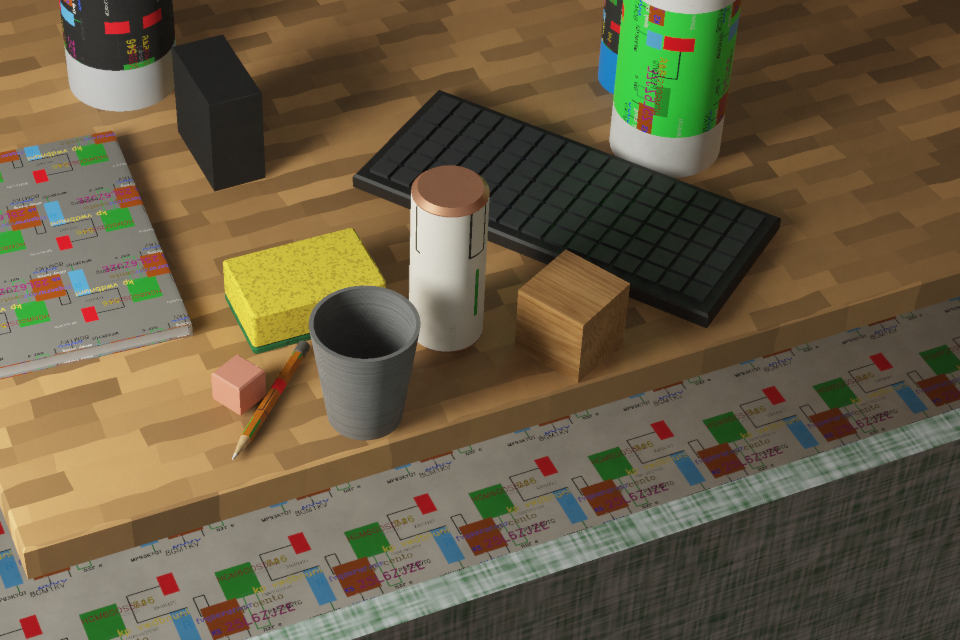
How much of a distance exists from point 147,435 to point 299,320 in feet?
0.449

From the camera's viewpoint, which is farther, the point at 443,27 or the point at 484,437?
the point at 443,27

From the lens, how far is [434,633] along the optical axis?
1.058m

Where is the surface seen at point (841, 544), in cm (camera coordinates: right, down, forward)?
(20.0, 12.4, 116.6)

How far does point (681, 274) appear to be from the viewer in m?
1.538

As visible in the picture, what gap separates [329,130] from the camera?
5.486ft

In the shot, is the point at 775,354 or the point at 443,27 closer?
the point at 443,27

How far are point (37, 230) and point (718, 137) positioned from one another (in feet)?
1.729

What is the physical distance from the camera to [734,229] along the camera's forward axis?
1576 millimetres

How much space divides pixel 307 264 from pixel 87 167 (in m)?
0.223

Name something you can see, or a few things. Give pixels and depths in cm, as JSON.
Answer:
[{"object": "keyboard", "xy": [582, 205], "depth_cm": 158.9}, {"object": "block", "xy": [571, 315], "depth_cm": 144.3}]

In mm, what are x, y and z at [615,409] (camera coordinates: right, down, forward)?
(179, 119, 2788)

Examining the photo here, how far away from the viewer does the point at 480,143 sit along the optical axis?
5.396 ft

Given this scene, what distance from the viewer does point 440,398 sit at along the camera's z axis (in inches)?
57.43

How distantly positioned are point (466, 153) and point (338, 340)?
0.263 m

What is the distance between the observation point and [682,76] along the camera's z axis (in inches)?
62.07

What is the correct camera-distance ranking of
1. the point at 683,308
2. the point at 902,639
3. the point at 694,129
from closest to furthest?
the point at 902,639
the point at 683,308
the point at 694,129

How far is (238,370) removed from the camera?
1435 millimetres
